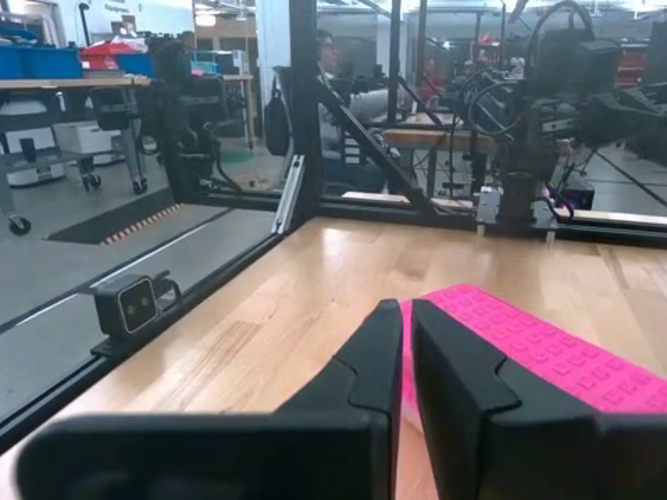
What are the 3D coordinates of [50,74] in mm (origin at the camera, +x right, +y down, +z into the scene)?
(-1889, -1179, 3143)

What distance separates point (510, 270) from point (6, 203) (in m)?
3.609

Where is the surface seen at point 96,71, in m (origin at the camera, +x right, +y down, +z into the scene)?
(-1.890, -1.431, 3.729)

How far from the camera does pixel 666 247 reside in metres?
0.639

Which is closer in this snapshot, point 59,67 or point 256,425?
point 256,425

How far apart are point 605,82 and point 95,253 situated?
2.828 metres

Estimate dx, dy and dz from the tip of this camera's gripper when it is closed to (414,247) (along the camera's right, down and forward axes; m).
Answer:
(0.104, -0.021, 0.561)

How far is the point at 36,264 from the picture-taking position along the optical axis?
261.2cm

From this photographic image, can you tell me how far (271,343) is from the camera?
0.436m

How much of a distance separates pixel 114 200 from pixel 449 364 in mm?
4153

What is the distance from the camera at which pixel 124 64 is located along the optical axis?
3761mm

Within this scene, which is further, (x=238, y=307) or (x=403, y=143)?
(x=403, y=143)

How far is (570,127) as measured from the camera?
50.6cm

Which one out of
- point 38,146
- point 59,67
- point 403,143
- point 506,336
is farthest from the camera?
point 38,146

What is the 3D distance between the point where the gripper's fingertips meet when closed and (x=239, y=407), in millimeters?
279

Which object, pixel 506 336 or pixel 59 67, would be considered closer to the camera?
pixel 506 336

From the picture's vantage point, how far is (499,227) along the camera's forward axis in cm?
71.2

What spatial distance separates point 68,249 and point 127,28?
2841 millimetres

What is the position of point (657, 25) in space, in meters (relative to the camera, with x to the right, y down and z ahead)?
(3.074, -2.129, 3.987)

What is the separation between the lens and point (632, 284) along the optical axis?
53.6 centimetres

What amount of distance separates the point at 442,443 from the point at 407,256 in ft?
1.837

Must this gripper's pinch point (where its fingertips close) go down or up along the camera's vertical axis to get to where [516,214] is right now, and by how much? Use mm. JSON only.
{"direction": "up", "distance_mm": 75}

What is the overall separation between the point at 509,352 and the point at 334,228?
0.489 meters

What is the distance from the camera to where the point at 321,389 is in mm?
64

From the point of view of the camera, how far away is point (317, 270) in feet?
1.964

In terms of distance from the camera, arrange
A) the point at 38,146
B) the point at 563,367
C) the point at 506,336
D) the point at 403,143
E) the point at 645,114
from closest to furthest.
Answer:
the point at 563,367 < the point at 506,336 < the point at 645,114 < the point at 403,143 < the point at 38,146

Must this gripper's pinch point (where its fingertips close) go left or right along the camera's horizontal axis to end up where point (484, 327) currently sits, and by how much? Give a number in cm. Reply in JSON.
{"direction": "right", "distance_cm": 9.4}
